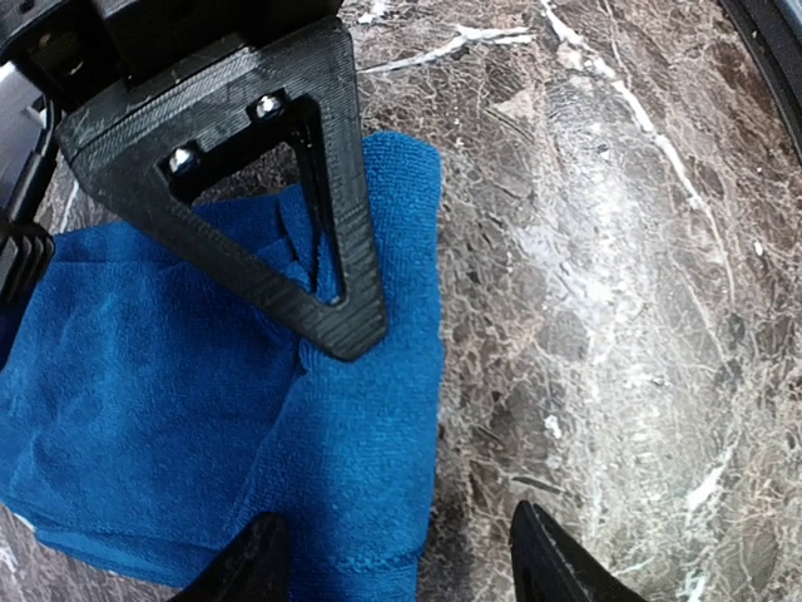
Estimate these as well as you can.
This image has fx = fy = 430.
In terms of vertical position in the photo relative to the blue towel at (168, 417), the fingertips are further down.
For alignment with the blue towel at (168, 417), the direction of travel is left.
